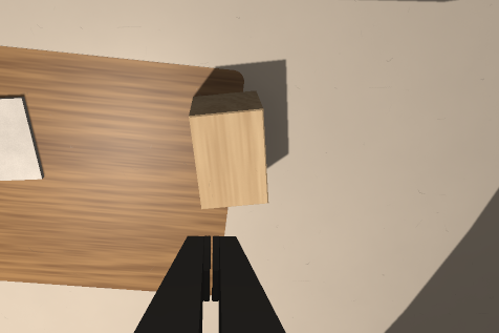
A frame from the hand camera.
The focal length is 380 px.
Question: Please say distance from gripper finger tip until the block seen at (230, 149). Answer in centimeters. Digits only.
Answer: 11.4

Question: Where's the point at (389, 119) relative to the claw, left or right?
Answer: right

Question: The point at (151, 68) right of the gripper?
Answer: No.

